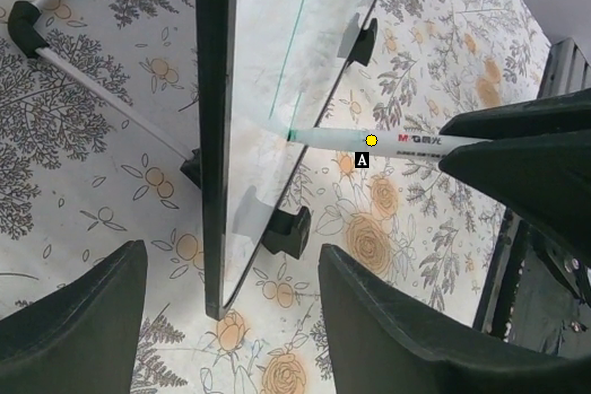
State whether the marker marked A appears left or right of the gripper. right
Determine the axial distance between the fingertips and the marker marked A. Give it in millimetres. 49 mm
